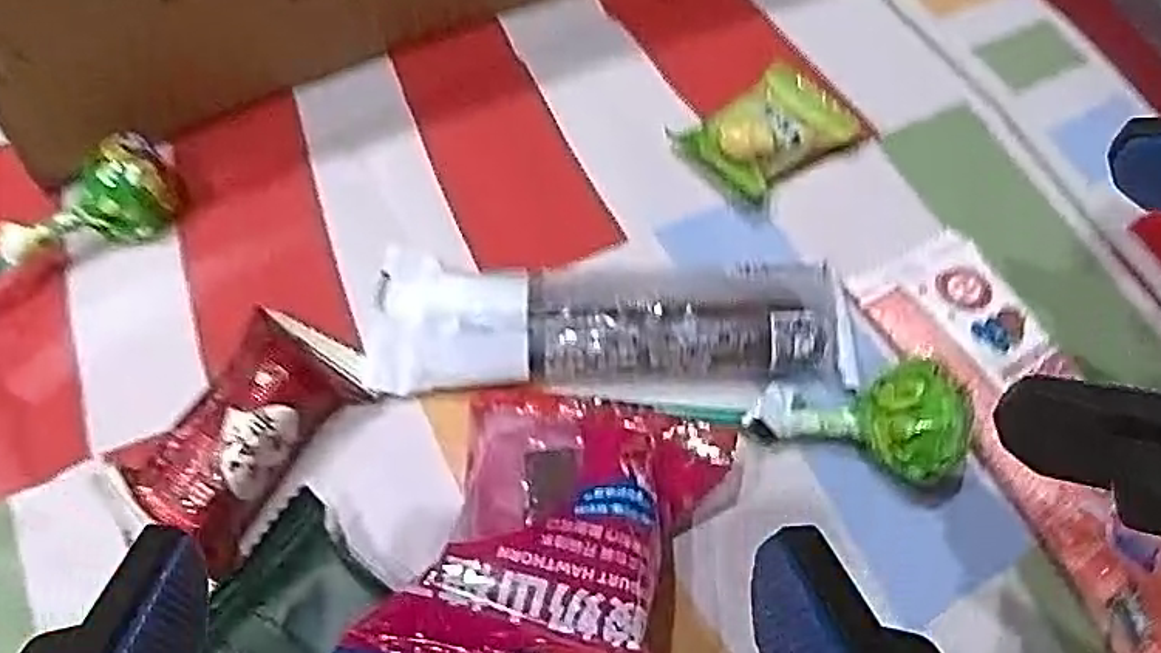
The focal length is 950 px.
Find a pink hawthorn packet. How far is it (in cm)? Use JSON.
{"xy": [554, 574], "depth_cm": 14.9}
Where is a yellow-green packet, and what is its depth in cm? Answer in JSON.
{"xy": [769, 130], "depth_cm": 22.1}
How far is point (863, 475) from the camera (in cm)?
18.7
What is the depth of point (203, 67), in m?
0.235
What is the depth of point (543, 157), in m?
0.239
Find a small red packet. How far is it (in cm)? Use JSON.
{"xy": [241, 443], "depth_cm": 18.1}
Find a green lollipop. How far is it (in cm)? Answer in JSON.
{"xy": [908, 421], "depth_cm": 17.2}
